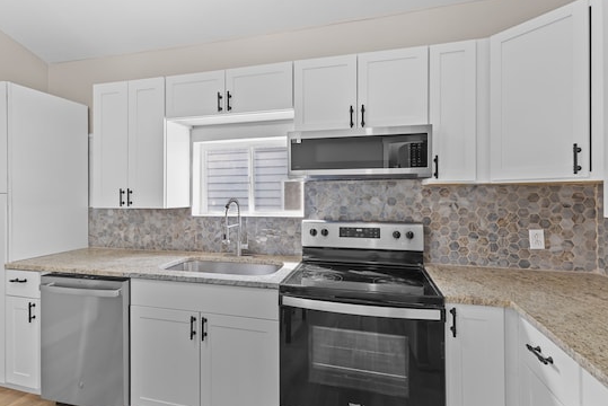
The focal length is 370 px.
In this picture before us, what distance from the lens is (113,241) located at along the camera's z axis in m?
3.04

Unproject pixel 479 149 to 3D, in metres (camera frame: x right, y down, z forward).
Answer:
(0.95, -0.29, 2.05)

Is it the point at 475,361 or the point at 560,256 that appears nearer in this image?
the point at 475,361

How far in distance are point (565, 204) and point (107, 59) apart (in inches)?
138

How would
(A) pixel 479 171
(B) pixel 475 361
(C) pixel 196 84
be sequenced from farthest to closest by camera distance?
(C) pixel 196 84, (A) pixel 479 171, (B) pixel 475 361

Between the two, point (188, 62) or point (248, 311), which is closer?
point (248, 311)

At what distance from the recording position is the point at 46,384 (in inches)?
89.0

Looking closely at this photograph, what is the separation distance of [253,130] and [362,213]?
1.00 metres

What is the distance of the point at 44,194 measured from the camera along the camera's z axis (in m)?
2.63

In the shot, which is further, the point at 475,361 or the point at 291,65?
the point at 291,65

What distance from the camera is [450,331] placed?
1.71 metres

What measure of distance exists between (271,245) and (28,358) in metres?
1.75

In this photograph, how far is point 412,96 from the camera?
2.11 metres

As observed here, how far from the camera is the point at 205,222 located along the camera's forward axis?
2.85 meters

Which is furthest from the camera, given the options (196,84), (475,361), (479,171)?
(196,84)

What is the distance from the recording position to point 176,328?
2.09m

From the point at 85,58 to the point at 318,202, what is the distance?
240 centimetres

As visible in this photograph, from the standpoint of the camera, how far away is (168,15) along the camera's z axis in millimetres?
2547

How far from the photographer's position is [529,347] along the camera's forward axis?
4.76 ft

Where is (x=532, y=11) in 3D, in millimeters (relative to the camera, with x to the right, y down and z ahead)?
(1358, -1140, 2242)

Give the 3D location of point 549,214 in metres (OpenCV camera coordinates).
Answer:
(1.43, 0.07, 2.23)

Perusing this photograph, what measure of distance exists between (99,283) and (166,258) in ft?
1.62

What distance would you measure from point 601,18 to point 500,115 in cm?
53
